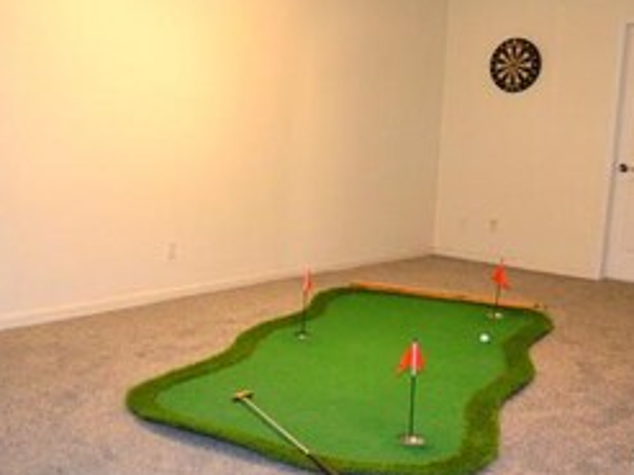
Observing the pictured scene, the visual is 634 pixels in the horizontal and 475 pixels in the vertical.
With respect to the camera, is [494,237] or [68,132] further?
[494,237]

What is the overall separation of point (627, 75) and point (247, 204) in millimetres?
3374

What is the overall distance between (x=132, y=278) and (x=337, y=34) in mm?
2678

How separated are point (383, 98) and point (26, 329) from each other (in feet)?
12.3

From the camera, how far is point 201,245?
522 centimetres

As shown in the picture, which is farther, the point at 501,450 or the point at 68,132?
the point at 68,132

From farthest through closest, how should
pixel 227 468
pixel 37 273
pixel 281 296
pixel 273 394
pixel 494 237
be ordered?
pixel 494 237, pixel 281 296, pixel 37 273, pixel 273 394, pixel 227 468

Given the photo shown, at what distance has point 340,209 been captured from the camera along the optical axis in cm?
628

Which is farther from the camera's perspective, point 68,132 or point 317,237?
point 317,237

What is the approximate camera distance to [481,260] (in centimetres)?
700

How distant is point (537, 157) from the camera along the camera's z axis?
6675mm

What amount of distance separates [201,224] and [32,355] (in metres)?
1.77

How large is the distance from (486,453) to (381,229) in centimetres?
405

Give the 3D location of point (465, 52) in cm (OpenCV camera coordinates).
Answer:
(140, -175, 702)

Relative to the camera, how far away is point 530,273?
21.7ft

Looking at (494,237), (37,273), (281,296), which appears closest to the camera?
(37,273)

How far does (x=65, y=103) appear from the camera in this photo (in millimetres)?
4292

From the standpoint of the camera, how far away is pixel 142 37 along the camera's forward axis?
182 inches

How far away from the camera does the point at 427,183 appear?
717cm

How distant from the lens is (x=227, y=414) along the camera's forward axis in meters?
3.02

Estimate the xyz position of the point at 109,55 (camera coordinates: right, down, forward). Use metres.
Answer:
(-1.31, -1.13, 4.46)

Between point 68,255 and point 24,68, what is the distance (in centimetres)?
115

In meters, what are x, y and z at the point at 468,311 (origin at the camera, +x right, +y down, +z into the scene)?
(1.02, 0.51, 4.98)
